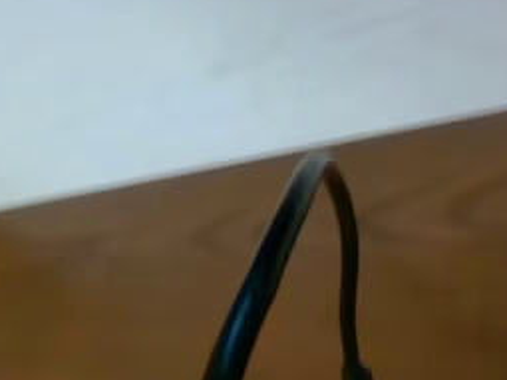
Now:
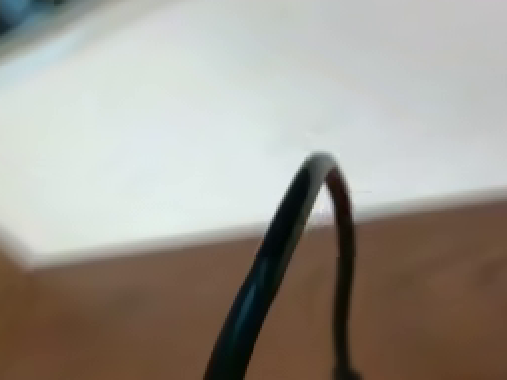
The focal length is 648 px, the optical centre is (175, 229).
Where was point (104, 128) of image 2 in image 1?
[29, 59]
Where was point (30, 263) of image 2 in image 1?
out of view
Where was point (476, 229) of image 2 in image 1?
[450, 153]
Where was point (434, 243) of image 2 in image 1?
[404, 171]
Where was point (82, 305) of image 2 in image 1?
[36, 255]
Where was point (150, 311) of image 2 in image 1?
[103, 259]
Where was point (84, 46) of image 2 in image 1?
out of view
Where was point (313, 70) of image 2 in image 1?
out of view
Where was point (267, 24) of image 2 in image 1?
out of view
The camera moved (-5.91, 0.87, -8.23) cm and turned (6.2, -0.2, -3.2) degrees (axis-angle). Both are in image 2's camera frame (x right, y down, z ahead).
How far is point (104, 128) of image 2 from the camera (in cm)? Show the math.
In image 1: (29, 59)
Lens distortion: small
Without the rotation = (29, 59) rotated by (-6.2, 0.2, 3.2) degrees = (42, 125)
Shift in x = 42 - 104 = -62 px
Pixels from centre = 42 - 175 = -133 px
Depth = (focal length × move right - pixels from centre × move ahead) / shift = (648 × (-5.91) - (-133) × (-8.23)) / (-62) = (-3829.68 - 1094.59) / (-62) = -4924.27 / (-62) = 79.4 cm
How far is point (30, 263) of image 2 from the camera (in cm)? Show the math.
In image 1: out of view, so can't triangulate
Estimated depth ≈ 118.6 cm
